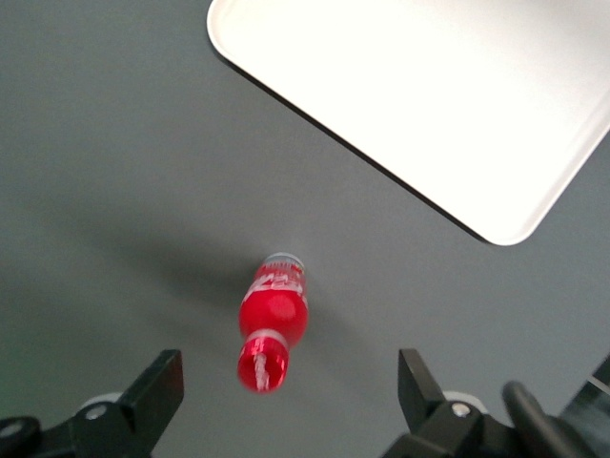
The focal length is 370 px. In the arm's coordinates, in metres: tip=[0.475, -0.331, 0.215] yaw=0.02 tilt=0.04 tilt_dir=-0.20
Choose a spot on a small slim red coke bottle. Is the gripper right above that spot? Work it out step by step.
Small slim red coke bottle: at (274, 304)
Where the gripper would land: (290, 284)
Gap right in the image ≈ -0.010 m
Gap up in the image ≈ -0.007 m
Image right, in the arm's axes = (cos(yaw), sin(yaw)) = (cos(0.02), sin(0.02)) = (1.000, 0.020)
Image up, in the arm's axes = (-sin(yaw), cos(yaw)) = (-0.020, 1.000)
Move = gap right × image right + gap up × image up = -0.010 × (1.000, 0.020) + (-0.007) × (-0.020, 1.000) = (-0.010, -0.007) m
New position = tip + move = (0.475, -0.331) + (-0.010, -0.007) = (0.465, -0.338) m
Length of the move = √((-0.010)² + (-0.007)²) = 0.012 m
Lined up (within 0.02 m)? 0.012 < 0.02, so yes
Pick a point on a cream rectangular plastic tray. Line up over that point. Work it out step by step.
Cream rectangular plastic tray: at (477, 99)
Where the gripper would land: (290, 284)
Gap right in the image ≈ 0.179 m
Gap up in the image ≈ 0.143 m
Image right, in the arm's axes = (cos(yaw), sin(yaw)) = (cos(0.02), sin(0.02)) = (1.000, 0.020)
Image up, in the arm's axes = (-sin(yaw), cos(yaw)) = (-0.020, 1.000)
Move = gap right × image right + gap up × image up = 0.179 × (1.000, 0.020) + 0.143 × (-0.020, 1.000) = (0.176, 0.147) m
New position = tip + move = (0.475, -0.331) + (0.176, 0.147) = (0.651, -0.184) m
Length of the move = √(0.176² + 0.147²) = 0.229 m
Lined up before moving (within 0.02 m)? 0.229 ≥ 0.02, so no
